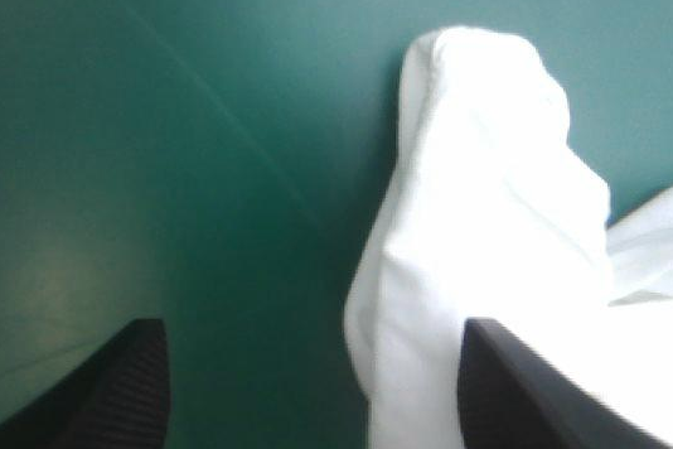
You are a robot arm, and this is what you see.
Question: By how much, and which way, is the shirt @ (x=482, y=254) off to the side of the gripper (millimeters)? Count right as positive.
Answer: +37

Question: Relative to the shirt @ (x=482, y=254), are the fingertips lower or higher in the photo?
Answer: lower

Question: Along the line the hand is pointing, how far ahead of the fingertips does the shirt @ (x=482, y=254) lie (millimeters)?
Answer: 25

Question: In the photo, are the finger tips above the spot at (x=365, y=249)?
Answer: no

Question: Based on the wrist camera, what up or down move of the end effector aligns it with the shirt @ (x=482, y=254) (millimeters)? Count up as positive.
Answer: +11

